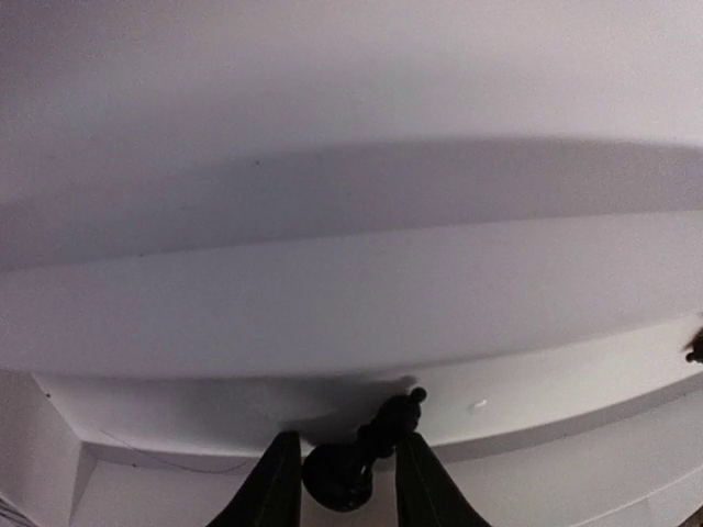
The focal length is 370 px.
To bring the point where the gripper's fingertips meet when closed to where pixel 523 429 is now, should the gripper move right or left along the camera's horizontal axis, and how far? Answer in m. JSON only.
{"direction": "right", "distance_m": 0.051}

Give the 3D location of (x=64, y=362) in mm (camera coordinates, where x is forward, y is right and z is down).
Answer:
(77, -75, 28)

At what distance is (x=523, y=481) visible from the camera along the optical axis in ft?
0.304

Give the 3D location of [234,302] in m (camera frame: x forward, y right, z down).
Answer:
(0.069, -0.022, 0.008)

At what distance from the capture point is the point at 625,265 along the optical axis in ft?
0.224

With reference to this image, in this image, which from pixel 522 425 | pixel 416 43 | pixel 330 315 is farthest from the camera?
pixel 522 425

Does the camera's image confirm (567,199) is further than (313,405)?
No

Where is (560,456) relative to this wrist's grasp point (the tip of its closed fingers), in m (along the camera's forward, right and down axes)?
(0.002, 0.068, 0.012)

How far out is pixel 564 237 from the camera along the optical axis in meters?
0.064

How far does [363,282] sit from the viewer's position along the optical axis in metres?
0.067

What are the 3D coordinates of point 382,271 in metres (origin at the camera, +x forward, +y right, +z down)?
(0.066, 0.006, 0.002)

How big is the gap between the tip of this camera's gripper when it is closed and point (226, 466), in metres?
0.038

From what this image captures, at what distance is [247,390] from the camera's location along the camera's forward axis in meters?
0.080

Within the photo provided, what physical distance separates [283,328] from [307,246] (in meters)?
0.019

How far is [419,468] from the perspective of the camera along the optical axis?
7.3 centimetres

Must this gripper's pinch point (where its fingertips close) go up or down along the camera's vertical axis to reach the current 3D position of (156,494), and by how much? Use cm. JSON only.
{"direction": "down", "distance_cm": 2.4}

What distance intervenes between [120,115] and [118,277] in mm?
32

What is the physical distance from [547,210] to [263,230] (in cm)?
5.1

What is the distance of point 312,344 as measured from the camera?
0.243 feet

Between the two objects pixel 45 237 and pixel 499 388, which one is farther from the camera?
pixel 499 388

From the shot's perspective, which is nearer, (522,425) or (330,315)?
(330,315)

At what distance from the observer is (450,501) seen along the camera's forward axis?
0.061m

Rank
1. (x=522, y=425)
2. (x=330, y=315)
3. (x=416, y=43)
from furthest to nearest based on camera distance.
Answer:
(x=522, y=425) → (x=330, y=315) → (x=416, y=43)

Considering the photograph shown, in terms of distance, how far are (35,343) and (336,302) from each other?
0.270 feet

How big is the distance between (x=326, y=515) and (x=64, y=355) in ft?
0.274

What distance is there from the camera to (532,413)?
0.090 meters
